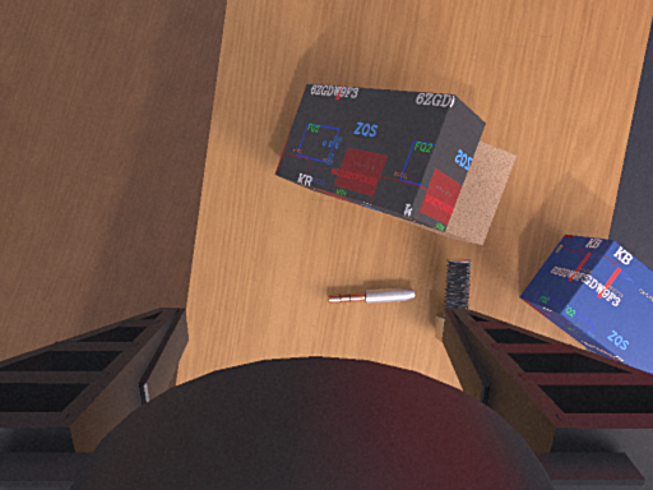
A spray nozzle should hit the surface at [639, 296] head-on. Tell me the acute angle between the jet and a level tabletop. 90°
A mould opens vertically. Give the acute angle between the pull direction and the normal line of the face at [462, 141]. 39°
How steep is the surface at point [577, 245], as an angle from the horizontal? 90°
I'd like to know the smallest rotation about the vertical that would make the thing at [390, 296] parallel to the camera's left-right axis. 3°
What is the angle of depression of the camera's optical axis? 83°
